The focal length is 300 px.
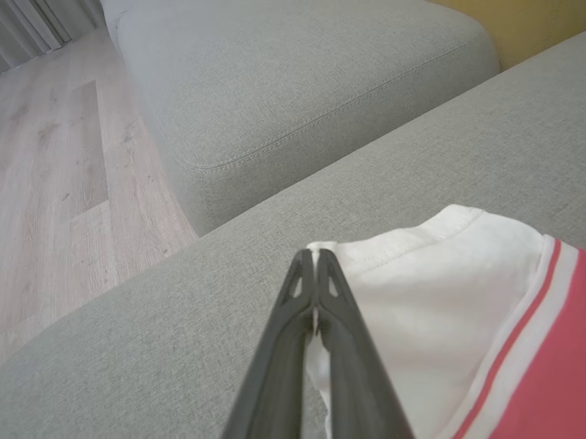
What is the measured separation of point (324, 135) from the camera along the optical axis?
15.79 inches

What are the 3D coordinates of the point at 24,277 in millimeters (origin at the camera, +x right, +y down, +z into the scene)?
(-748, 161, 848)

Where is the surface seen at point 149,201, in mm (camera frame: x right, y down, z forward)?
(-428, -53, 922)

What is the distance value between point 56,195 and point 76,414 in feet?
3.76

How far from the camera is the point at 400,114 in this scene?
0.42 metres

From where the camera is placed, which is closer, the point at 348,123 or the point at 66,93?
the point at 348,123

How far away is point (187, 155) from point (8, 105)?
2.32 metres

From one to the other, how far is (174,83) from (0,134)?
1.76 meters

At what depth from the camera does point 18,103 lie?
1889mm

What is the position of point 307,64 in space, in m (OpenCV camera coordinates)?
(0.022, -0.222, 0.436)

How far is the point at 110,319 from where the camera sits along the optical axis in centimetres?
23.6

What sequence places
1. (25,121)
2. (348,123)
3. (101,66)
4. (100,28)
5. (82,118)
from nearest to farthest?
(348,123), (82,118), (25,121), (101,66), (100,28)

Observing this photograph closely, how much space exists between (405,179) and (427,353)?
0.475 feet

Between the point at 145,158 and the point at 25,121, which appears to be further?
the point at 25,121

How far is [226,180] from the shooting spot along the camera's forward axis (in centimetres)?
38.7

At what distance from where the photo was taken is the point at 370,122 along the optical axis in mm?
414

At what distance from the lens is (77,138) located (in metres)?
1.33

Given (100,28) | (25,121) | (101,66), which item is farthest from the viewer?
(100,28)

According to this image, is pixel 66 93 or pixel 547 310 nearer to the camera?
pixel 547 310

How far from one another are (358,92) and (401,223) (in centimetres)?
26.8

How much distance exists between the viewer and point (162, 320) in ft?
0.71

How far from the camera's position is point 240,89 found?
1.429 ft

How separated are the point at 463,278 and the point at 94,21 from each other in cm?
358.3
